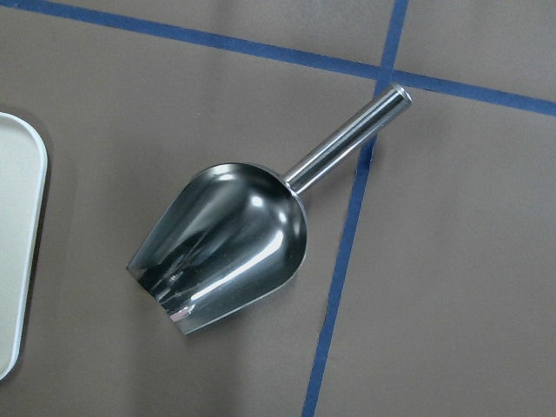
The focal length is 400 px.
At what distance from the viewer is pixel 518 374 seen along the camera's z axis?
12.54 inches

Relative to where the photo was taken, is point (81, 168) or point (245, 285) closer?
point (245, 285)

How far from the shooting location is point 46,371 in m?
0.33

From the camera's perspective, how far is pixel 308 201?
1.021 feet

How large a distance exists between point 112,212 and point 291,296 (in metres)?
0.16

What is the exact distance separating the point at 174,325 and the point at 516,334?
10.70 inches

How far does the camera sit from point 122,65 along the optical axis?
30.6cm

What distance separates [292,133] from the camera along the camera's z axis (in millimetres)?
307

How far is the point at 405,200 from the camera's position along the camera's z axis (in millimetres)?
309

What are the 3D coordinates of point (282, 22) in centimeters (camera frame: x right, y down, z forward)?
(0.3, -13.8, 29.9)

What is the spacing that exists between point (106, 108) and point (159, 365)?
0.686 ft

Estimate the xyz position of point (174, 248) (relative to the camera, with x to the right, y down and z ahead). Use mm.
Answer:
(-76, 30, 292)

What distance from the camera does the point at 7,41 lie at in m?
0.31

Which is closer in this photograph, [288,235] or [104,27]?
[288,235]

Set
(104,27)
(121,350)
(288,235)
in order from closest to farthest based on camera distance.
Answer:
(288,235) < (104,27) < (121,350)

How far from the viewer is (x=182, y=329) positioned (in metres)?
0.30

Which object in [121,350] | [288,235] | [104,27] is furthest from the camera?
[121,350]

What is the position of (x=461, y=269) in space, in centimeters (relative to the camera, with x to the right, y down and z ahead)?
(14.2, 4.9, 31.2)

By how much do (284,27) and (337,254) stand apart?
0.18m

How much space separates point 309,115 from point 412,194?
0.325 ft

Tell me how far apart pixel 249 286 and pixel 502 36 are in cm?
26.1

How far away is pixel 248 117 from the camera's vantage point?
0.31 metres

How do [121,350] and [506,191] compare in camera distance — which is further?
[121,350]
